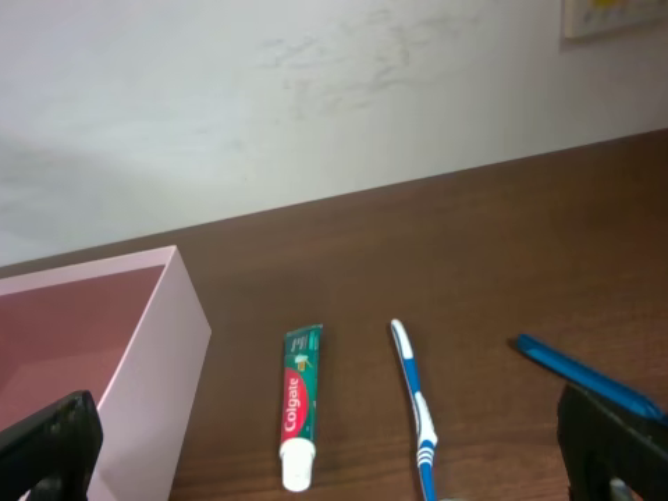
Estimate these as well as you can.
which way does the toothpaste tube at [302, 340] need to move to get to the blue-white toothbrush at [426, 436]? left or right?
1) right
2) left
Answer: 1
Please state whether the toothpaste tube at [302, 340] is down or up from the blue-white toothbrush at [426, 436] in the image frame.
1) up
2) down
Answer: 1
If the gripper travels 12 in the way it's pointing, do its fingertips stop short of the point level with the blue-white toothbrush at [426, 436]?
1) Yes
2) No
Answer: 2
